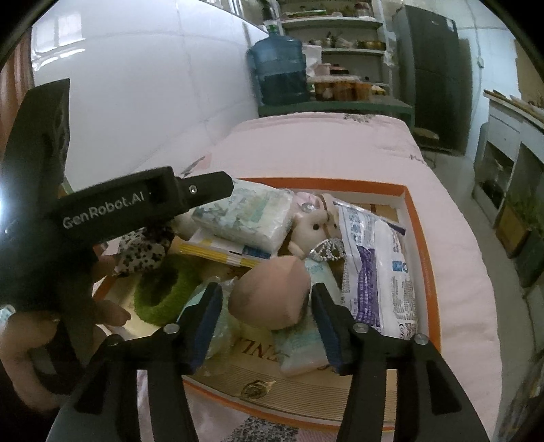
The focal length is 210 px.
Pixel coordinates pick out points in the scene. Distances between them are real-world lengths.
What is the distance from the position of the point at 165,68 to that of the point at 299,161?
1.346 feet

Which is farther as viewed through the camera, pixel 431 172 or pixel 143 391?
pixel 431 172

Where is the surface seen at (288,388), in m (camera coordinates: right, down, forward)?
(0.013, 0.105, 0.113)

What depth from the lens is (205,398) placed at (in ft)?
0.368

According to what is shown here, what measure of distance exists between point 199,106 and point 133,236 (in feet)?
1.614

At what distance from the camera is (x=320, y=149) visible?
1.254 feet

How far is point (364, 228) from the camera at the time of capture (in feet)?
0.467

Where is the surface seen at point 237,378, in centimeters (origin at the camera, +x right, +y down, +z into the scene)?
(-2.2, 10.5, 12.3)

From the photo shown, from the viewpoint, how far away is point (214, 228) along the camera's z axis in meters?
0.162

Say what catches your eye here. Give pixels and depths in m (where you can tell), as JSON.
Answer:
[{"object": "green fuzzy ring", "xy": [163, 292]}, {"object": "white plush bunny", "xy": [311, 226], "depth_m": 0.164}, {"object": "purple-and-white packet", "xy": [374, 265], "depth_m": 0.123}]

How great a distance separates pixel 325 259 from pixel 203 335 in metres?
0.100

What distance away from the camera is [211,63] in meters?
0.518

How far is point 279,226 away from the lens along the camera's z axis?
15.4 centimetres

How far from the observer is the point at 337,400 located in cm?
9.9

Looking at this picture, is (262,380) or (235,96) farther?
(235,96)

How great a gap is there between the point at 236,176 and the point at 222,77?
1.800 feet

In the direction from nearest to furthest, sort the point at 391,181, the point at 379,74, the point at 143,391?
the point at 143,391, the point at 391,181, the point at 379,74

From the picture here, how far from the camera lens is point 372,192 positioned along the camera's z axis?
0.709 feet
